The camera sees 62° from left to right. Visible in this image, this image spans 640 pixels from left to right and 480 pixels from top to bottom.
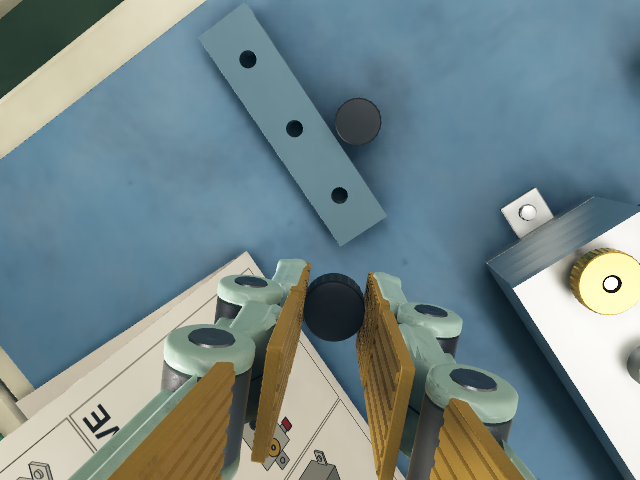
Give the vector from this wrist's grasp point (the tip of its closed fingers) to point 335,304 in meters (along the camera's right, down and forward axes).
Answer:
(0.001, -0.006, 0.010)

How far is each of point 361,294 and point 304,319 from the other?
0.082 feet

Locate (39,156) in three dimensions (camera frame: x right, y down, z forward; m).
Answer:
(-0.173, -0.052, 0.327)

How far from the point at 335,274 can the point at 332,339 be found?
0.026 m

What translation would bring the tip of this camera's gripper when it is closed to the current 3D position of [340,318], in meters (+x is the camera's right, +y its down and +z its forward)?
(0.003, 0.000, 0.011)

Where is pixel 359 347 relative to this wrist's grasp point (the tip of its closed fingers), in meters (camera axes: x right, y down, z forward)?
(0.011, 0.011, 0.009)

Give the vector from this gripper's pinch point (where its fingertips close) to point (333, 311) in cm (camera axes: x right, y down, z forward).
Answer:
(0.0, -0.3, 1.1)

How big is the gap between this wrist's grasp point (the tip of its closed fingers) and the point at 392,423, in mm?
70

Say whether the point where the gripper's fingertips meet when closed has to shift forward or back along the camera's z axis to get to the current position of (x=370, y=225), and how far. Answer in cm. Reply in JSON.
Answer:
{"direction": "forward", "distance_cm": 10.5}

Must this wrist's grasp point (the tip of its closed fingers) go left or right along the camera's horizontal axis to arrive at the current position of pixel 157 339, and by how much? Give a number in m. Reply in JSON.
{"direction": "left", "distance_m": 0.085}

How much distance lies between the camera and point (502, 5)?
11.66 inches

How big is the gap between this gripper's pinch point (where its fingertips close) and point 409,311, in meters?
0.038

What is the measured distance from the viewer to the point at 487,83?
304 mm

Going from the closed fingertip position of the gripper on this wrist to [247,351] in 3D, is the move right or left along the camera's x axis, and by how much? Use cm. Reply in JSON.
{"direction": "left", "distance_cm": 2.1}

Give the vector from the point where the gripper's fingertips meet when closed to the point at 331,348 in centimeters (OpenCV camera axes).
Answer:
(0.2, 3.9, 14.1)

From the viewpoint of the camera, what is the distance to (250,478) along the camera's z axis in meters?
0.267

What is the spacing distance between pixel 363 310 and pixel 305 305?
0.90 inches

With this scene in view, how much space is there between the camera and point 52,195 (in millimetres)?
331

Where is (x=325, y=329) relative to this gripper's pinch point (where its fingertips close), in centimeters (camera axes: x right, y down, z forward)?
(-0.3, 0.5, 1.2)

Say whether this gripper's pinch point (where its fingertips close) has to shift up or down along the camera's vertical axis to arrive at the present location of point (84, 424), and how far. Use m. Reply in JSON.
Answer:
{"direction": "down", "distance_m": 0.046}
